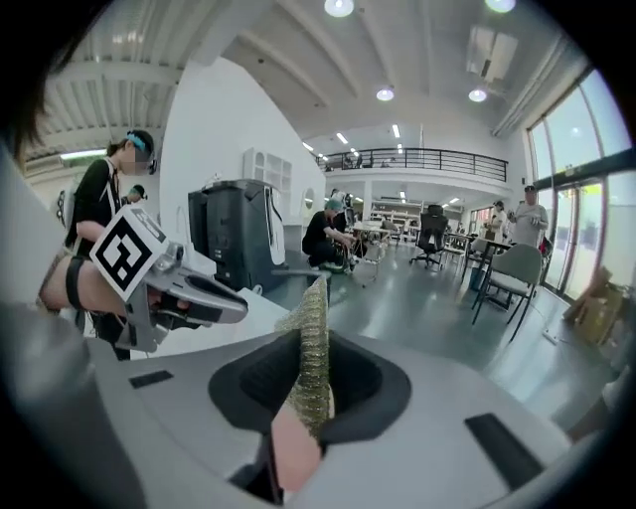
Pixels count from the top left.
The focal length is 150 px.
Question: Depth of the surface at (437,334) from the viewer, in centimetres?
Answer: About 89.0 centimetres from the camera.

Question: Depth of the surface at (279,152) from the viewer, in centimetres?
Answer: About 264.8 centimetres from the camera.

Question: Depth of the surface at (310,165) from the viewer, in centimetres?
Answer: About 353.0 centimetres from the camera.

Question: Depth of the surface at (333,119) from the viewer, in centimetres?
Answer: About 481.1 centimetres from the camera.

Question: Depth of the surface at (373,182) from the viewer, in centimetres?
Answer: About 514.2 centimetres from the camera.

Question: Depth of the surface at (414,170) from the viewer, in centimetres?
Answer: About 407.8 centimetres from the camera.

